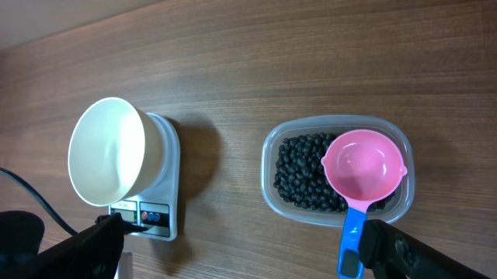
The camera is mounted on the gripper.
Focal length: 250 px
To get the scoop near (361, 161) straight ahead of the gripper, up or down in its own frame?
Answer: Down.
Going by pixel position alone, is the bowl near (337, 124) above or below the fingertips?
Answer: Above.
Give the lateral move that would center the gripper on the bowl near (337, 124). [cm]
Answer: 10.3 cm to the right.
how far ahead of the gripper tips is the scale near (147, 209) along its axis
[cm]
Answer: Approx. 27.1 cm.
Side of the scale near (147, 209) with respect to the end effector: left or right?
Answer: Left.
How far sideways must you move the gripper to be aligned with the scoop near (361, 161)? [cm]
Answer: 12.7 cm to the right.
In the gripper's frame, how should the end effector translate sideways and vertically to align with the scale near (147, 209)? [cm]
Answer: 17.2 cm to the left / 22.0 cm down.
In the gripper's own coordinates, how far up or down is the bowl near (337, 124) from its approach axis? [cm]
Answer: 3.3 cm down.
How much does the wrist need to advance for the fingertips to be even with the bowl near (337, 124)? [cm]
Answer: Approx. 19.7 cm.
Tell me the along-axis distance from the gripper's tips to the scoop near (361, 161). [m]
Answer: Approx. 0.172 m.
